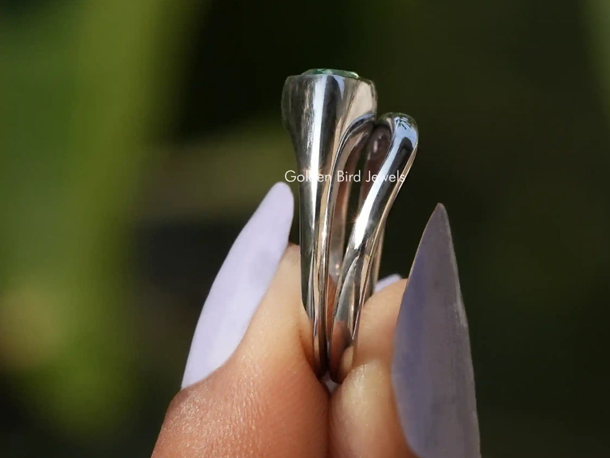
[request] What length does the pair of stacked rings have?
[reply] 2.4 centimeters
